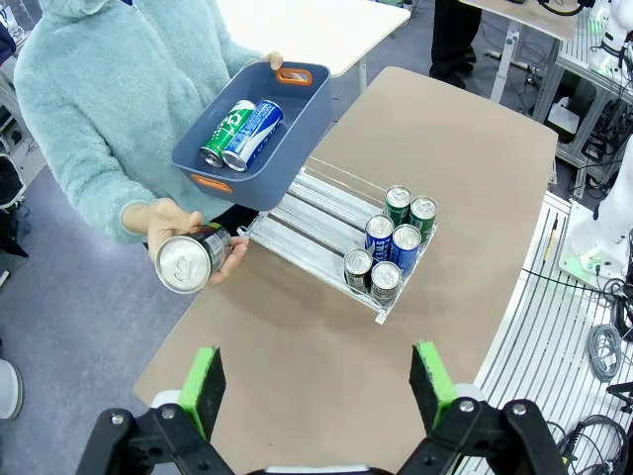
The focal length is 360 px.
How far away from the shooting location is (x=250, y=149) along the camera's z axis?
1.961 ft

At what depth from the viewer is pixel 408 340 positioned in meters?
0.669

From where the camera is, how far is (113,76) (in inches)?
20.26

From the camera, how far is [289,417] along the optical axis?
2.055 ft

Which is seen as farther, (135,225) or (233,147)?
(233,147)

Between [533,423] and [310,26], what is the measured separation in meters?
1.495

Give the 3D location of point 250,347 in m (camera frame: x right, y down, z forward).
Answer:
(-0.137, 0.220, 0.700)

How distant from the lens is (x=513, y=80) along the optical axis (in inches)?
89.02

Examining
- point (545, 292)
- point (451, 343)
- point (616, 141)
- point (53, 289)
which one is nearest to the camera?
point (451, 343)

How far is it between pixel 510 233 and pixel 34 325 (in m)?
2.558

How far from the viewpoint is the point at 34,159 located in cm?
256.7

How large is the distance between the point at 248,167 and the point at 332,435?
0.519 metres

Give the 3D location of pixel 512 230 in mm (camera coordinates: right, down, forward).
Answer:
(456, -24, 748)

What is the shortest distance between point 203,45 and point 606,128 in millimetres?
2189

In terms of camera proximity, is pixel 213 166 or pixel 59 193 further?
pixel 59 193

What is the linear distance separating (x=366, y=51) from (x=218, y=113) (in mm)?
767

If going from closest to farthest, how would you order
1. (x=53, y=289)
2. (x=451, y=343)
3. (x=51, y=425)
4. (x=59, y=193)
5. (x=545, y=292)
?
(x=451, y=343) → (x=545, y=292) → (x=51, y=425) → (x=53, y=289) → (x=59, y=193)

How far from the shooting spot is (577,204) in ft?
2.917

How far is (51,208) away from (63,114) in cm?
235.3

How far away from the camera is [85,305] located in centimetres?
177.8

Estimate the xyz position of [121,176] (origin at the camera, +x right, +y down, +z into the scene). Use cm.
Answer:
(-34.0, -11.0, 54.5)

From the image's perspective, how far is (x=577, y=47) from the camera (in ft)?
4.313
